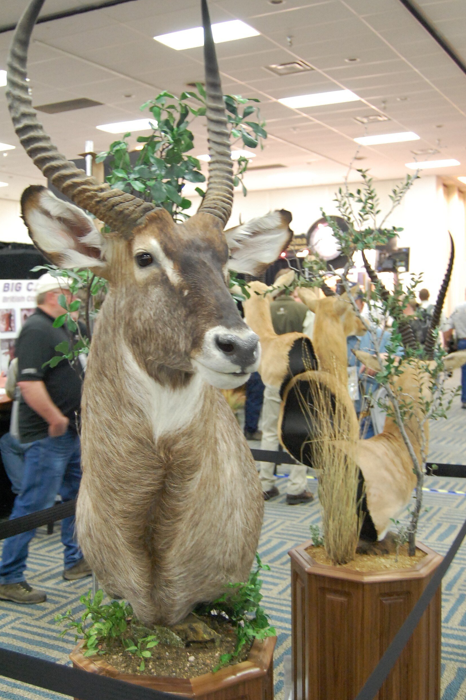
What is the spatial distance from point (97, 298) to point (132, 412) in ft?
2.46

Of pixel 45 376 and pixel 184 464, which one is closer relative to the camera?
pixel 184 464

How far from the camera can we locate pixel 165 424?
1495mm

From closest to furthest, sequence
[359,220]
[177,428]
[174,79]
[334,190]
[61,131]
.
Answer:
[177,428] < [359,220] < [174,79] < [61,131] < [334,190]

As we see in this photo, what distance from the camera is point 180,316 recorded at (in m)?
1.43

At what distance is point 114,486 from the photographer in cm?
153

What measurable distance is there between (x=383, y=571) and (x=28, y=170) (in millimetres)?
13905

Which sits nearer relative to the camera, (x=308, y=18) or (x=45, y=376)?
(x=45, y=376)

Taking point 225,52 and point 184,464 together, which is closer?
point 184,464

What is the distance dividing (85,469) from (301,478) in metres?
4.31

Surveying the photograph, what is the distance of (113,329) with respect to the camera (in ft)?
5.02

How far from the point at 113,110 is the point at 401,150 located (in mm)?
5836

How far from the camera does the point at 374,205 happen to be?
2.38 metres

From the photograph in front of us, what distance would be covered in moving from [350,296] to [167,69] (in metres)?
6.98

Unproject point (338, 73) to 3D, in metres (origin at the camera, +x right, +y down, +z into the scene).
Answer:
(1.33, -3.47, 8.89)

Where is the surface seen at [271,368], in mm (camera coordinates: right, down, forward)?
(180, 90, 3386)

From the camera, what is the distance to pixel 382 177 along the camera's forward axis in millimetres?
16376

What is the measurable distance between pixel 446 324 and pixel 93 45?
616 centimetres

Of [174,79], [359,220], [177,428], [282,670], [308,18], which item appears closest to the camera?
[177,428]

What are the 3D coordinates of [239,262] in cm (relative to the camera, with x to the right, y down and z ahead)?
(2, -21, 171)

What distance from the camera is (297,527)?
16.8 feet

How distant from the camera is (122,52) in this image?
7945 mm

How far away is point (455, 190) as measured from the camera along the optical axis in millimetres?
17795
